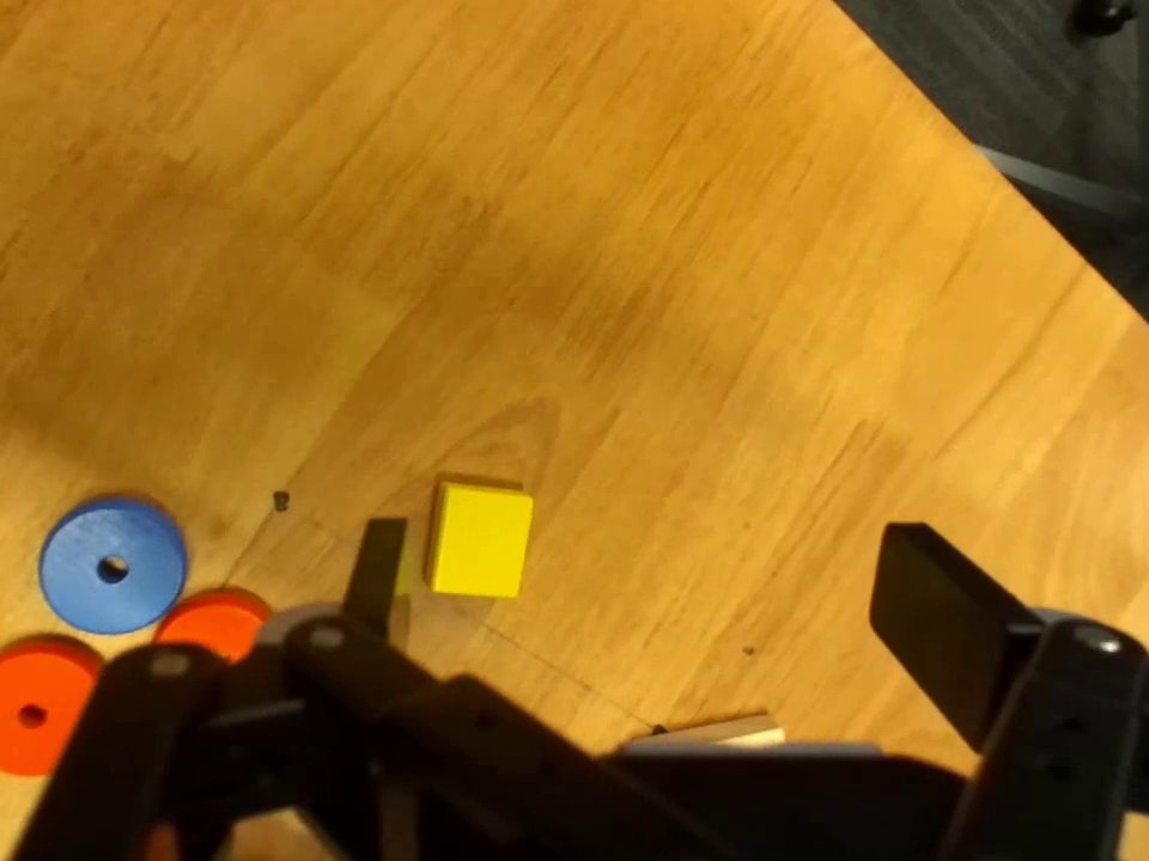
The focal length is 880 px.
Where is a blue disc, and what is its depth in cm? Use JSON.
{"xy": [114, 551], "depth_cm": 24.1}
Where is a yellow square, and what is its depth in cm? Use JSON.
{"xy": [481, 512], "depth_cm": 26.8}
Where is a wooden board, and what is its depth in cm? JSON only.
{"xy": [205, 252], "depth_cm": 24.5}
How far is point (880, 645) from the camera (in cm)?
32.7
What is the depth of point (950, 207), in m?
0.31
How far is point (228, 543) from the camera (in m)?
0.26
